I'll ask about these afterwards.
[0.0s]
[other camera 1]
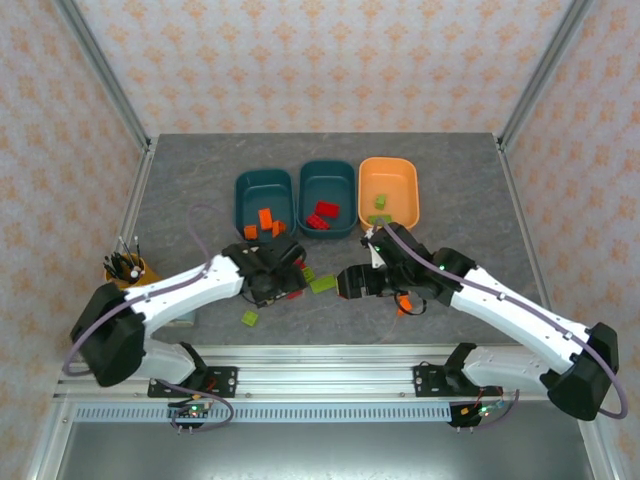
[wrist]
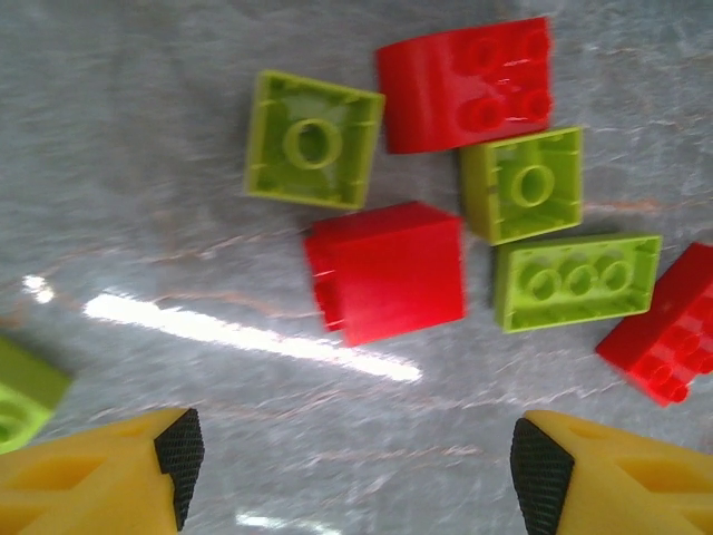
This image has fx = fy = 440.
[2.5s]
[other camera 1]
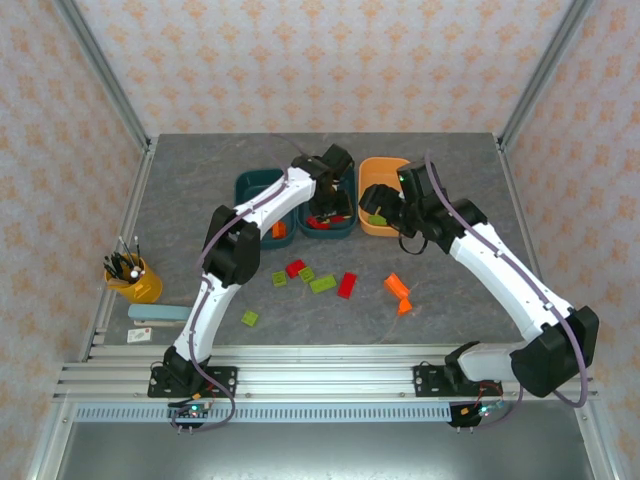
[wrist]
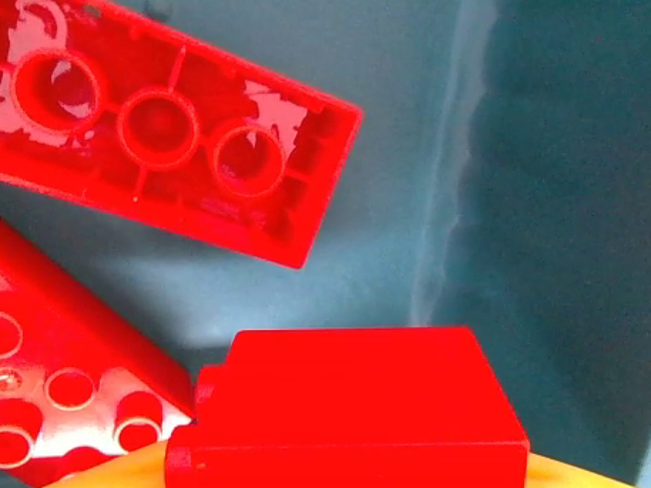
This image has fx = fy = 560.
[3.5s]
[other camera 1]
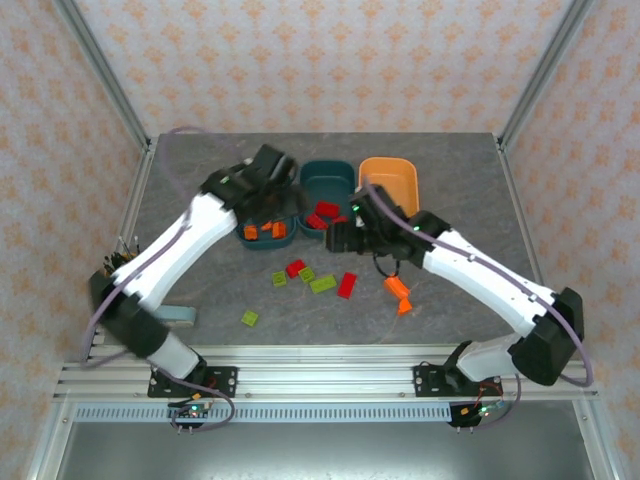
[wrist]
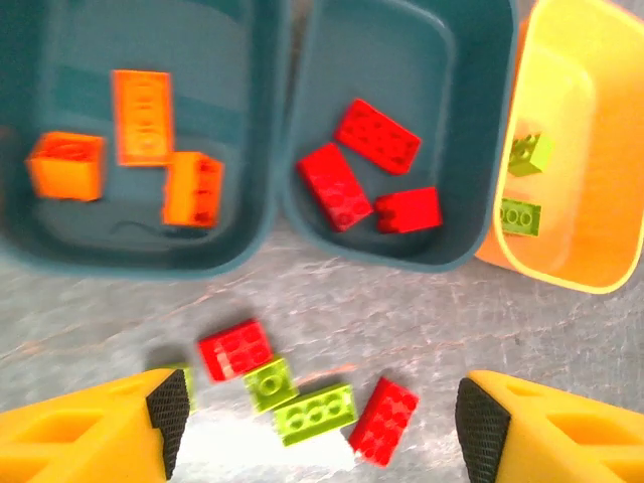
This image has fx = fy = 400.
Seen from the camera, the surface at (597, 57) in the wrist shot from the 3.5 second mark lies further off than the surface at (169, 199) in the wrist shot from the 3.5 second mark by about 4.8 in.
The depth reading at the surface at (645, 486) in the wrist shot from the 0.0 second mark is 2.7 in.
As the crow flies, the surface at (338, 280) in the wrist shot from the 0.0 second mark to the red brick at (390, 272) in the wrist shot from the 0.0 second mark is 0.6 in.
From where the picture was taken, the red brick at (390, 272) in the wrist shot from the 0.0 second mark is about 4.8 in away.
